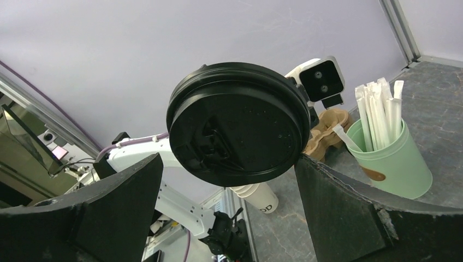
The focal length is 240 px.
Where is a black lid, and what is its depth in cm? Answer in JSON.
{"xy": [238, 120], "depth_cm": 12.0}
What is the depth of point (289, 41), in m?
0.725
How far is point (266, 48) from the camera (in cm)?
72.7
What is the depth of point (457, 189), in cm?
42.8
